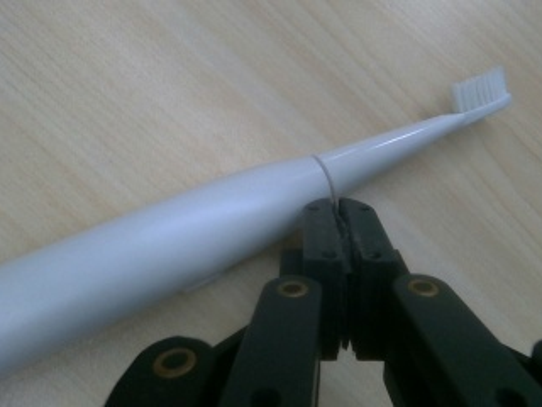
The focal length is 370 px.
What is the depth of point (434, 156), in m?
0.146
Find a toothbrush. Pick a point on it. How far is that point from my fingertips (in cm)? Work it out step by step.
Where the fingertips would meet: at (329, 224), depth ≈ 11.2 cm
Toothbrush: at (199, 229), depth ≈ 10.8 cm
Forward = object depth − fingertip depth = 10.8 − 11.2 = -0.4 cm
Right of the fingertips ≈ -3.9 cm
Down from the fingertips ≈ 0.1 cm
Total distance = √(forward² + right² + down²) = √((-0.4)² + (-3.9)² + 0.1²) = 3.9 cm
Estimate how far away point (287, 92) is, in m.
0.138
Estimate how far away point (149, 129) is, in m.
0.123
